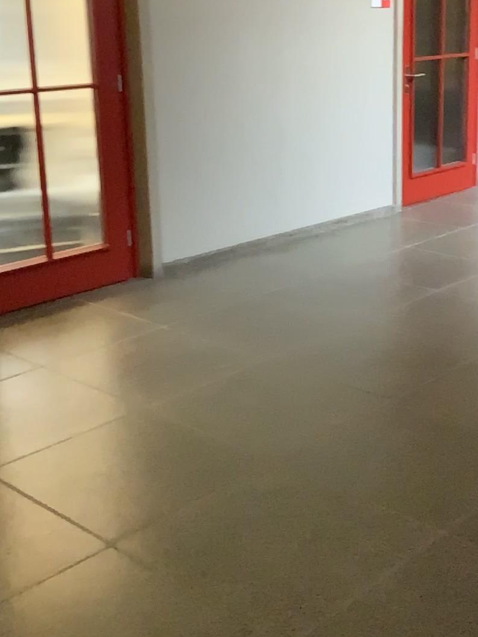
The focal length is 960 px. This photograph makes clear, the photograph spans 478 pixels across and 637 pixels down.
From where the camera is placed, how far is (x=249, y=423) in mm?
3633

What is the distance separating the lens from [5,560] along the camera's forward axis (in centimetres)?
282

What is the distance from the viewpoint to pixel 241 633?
8.09ft

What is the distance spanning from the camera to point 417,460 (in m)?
3.30

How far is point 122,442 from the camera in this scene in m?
3.52

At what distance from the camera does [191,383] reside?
4.03 meters

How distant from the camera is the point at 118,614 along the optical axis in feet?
8.39

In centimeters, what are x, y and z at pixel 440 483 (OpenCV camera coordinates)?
(65, 53, 315)

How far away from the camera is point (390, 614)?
2.51 metres

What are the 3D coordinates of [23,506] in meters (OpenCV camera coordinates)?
(-0.66, 0.57, 3.11)

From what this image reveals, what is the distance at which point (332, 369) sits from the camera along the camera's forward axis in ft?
13.5
